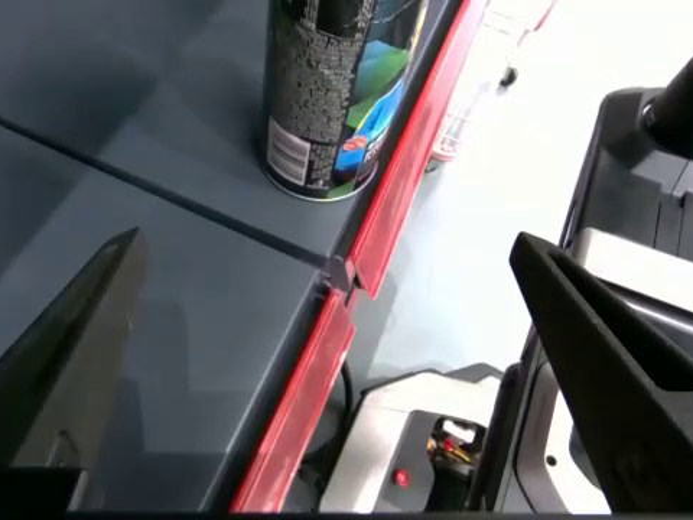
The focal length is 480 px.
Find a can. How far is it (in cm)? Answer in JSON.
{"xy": [344, 42], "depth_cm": 17.7}
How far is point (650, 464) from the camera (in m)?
0.08
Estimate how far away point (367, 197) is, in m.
0.27
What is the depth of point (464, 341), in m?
1.14
